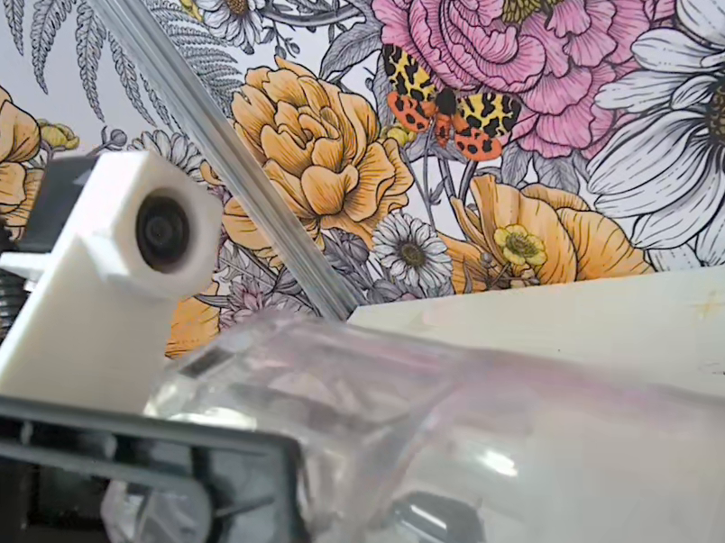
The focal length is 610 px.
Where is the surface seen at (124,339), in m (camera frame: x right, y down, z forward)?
(-0.066, 0.019, 0.167)

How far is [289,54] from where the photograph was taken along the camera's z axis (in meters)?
0.735

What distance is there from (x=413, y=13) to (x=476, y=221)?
227 mm

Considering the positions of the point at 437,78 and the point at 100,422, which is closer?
the point at 100,422

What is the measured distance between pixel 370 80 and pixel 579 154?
239 millimetres

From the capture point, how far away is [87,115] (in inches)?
31.00

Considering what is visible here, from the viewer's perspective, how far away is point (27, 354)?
14.7 centimetres

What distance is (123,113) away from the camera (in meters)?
0.818

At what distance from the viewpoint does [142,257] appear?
16.8cm

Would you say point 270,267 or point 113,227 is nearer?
point 113,227

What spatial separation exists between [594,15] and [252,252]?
55.8 centimetres

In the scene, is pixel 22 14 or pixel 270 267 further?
pixel 270 267

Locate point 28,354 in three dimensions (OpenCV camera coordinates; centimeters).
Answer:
(-8.2, 2.0, 14.7)

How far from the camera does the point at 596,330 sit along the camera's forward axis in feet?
1.912

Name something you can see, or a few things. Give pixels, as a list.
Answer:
- clear cup (499, 525)

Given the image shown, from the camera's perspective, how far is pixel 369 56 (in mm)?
672

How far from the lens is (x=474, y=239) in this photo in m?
0.748

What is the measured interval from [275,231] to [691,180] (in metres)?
0.572
